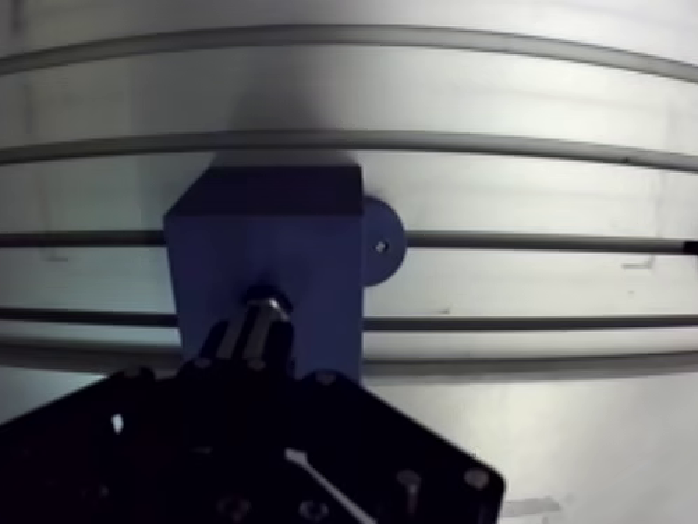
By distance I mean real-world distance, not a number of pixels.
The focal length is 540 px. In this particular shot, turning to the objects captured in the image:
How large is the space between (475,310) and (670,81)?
0.539 feet

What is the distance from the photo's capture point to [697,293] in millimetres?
279

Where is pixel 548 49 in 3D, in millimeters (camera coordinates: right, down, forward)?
(96, -104, 232)

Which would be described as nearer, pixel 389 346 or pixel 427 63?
pixel 427 63

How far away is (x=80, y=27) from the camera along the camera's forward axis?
22.0 centimetres

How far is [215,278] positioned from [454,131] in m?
0.129

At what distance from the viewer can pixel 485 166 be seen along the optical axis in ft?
0.824

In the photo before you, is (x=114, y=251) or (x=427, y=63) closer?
(x=427, y=63)

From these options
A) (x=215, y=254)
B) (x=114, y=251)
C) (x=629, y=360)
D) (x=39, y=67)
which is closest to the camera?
(x=215, y=254)

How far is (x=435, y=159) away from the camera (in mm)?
250

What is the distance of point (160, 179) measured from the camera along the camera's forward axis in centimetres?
25.4

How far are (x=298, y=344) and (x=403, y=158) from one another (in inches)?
4.03

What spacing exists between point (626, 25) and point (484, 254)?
0.463ft

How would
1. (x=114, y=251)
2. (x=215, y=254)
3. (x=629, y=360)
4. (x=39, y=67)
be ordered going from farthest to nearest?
1. (x=629, y=360)
2. (x=114, y=251)
3. (x=39, y=67)
4. (x=215, y=254)

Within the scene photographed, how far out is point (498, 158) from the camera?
24.9cm

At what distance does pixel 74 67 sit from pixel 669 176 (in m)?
0.315

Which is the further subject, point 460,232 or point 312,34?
point 460,232

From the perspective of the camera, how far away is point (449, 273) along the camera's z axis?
275 mm

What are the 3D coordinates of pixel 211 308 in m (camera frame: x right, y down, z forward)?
(-0.054, 0.018, 0.203)

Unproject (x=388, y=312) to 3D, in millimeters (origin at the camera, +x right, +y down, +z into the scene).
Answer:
(21, 27, 284)

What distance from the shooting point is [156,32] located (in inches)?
8.80

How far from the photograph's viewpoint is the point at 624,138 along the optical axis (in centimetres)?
24.2
